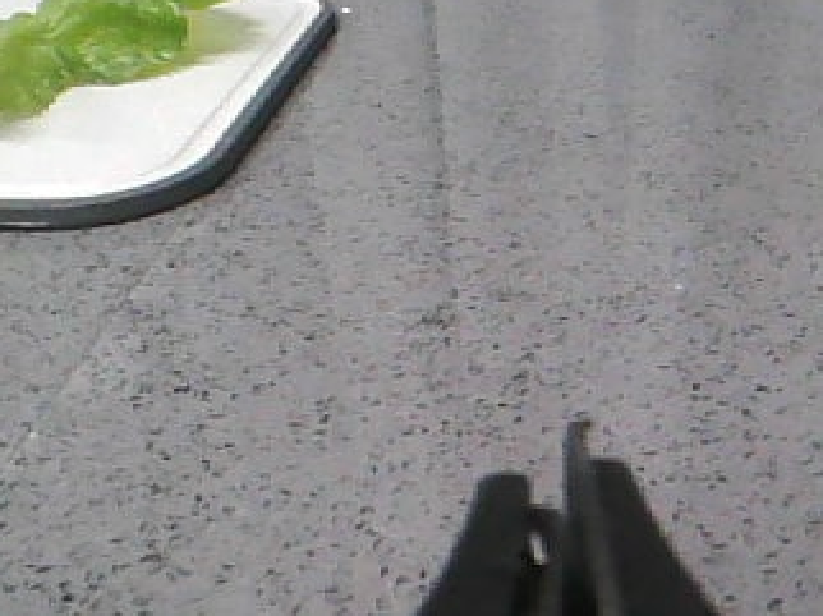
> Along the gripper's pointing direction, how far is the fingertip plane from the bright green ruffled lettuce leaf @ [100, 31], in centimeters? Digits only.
38.0
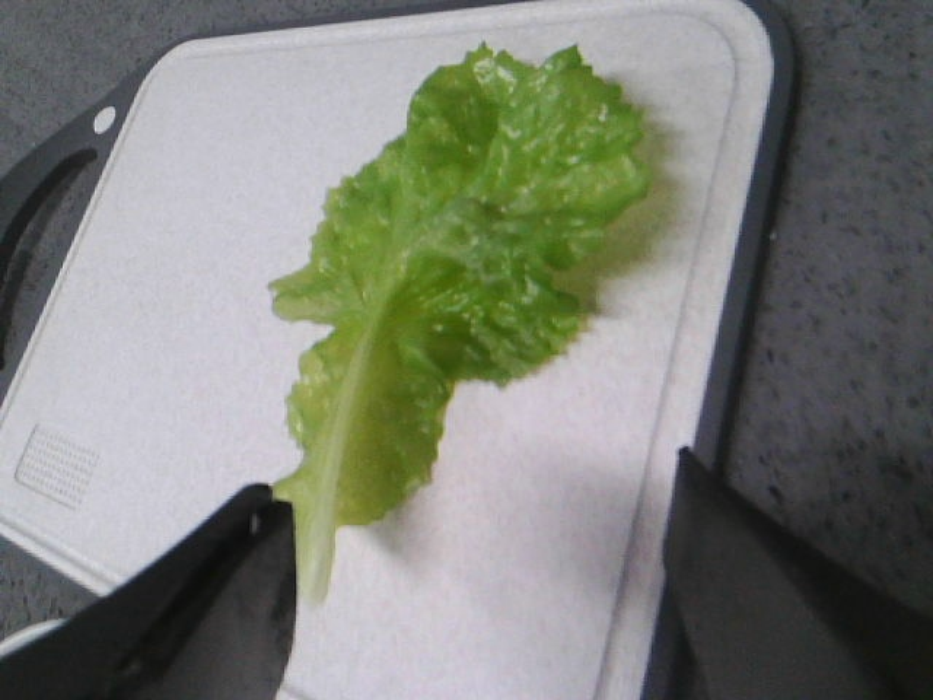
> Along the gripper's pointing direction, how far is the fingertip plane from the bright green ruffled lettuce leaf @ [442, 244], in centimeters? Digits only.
10.7
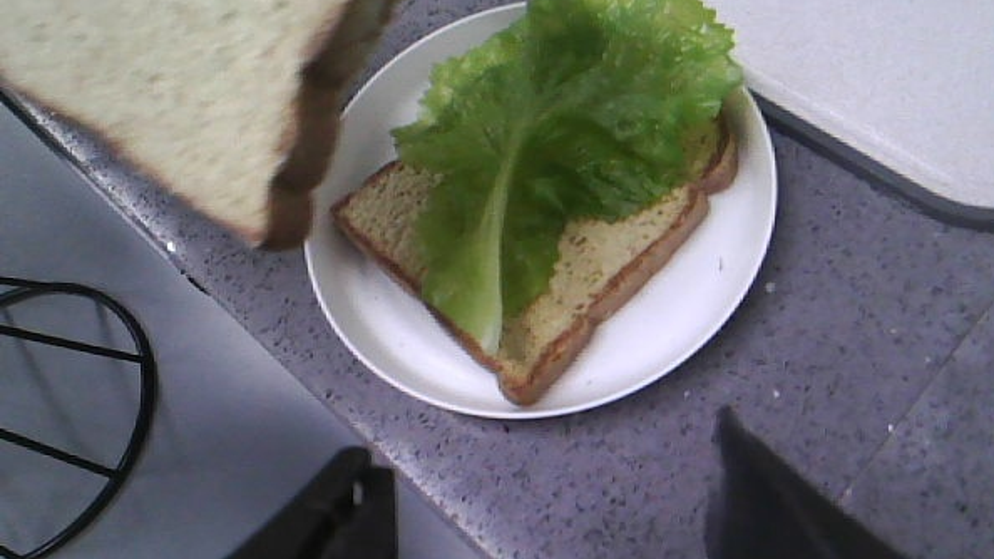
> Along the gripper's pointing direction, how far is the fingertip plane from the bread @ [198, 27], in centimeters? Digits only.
9.5
